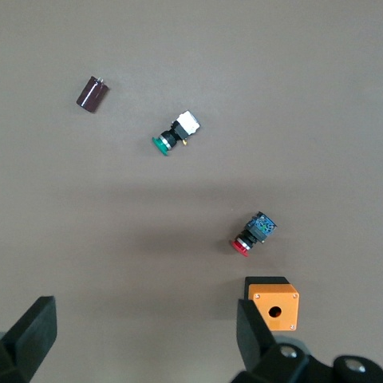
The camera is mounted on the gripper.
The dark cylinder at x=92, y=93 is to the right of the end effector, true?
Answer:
No.
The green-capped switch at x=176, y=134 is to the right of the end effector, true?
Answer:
Yes.
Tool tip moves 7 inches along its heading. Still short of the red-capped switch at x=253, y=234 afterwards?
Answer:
Yes.
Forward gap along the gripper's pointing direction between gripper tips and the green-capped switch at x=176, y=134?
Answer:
14.2 inches.
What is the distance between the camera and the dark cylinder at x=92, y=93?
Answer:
19.7 inches.
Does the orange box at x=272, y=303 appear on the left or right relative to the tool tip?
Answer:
Right.
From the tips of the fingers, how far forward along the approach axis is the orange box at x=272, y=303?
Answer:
13.3 inches.
